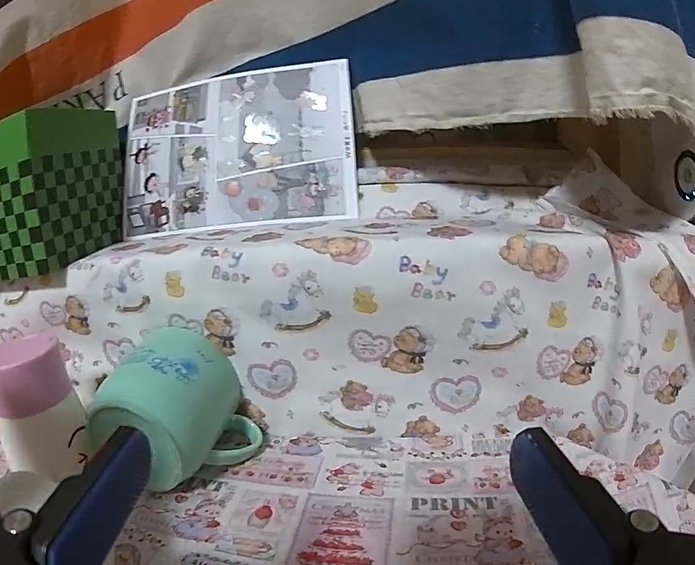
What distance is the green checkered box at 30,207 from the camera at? 25.7 cm
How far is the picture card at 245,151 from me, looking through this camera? 37.0 cm
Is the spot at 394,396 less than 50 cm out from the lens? yes
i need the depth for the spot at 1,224 26.2 cm
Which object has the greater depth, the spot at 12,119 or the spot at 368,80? the spot at 368,80
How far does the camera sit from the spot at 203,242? 30.5 cm
